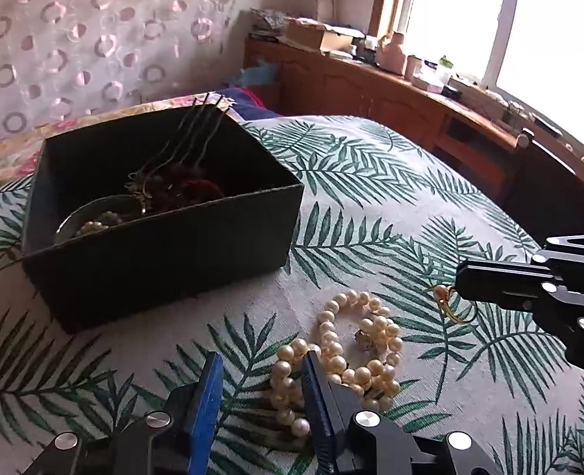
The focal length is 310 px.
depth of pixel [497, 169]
~998 mm
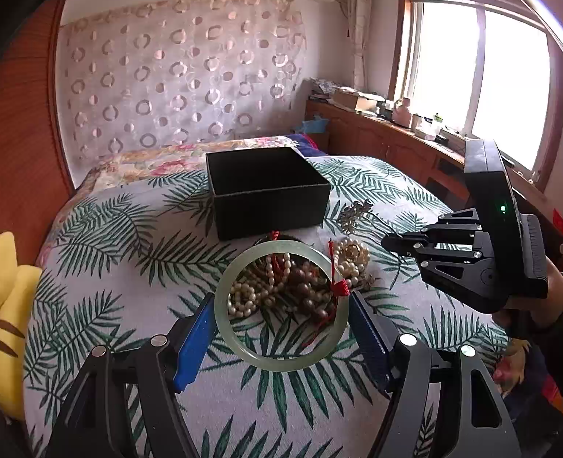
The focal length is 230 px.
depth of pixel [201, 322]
~89 mm
